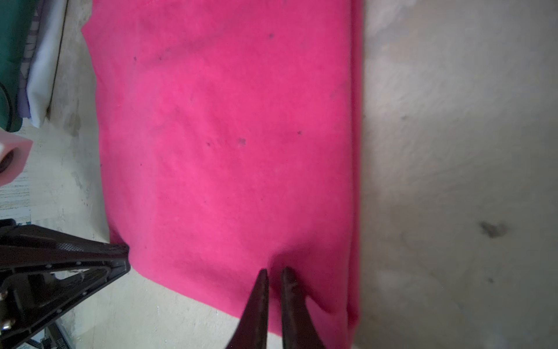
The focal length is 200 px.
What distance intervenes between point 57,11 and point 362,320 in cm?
41.9

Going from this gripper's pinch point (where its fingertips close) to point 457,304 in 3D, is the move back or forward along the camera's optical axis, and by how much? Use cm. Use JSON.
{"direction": "back", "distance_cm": 2.8}

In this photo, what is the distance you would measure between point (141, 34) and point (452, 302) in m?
0.210

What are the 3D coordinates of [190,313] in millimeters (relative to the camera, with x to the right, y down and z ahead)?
(-61, 95, 140)

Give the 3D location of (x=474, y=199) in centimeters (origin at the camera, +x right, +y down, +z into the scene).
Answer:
(6.4, 0.8, 6.3)

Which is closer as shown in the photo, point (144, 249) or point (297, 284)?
point (297, 284)

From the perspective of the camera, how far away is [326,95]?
78mm

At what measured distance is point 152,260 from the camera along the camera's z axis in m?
0.156

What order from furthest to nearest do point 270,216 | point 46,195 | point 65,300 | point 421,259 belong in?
1. point 46,195
2. point 65,300
3. point 270,216
4. point 421,259

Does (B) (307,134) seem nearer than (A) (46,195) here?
Yes

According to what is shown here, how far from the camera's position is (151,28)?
125 mm

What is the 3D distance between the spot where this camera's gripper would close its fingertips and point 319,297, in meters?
0.022

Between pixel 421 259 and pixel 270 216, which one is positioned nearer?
pixel 421 259

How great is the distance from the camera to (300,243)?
0.090 metres

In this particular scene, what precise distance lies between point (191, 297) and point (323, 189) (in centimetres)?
12.1

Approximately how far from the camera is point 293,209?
0.090 m

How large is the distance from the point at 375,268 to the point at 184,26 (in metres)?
0.148

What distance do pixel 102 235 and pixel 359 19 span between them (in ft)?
0.970

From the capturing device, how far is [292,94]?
8.3 cm

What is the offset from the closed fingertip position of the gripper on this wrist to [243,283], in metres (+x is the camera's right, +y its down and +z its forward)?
(-0.017, 0.008, 0.016)

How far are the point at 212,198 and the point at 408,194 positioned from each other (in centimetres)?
9.2

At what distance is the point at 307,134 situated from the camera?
0.271 ft

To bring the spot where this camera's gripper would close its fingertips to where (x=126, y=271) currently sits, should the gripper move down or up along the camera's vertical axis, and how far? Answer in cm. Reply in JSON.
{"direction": "down", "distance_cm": 3.4}

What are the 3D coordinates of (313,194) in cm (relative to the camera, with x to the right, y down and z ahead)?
(1.6, 0.9, 8.5)

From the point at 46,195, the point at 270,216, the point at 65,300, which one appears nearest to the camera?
the point at 270,216

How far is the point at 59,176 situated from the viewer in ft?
0.980

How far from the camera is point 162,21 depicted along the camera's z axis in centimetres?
11.8
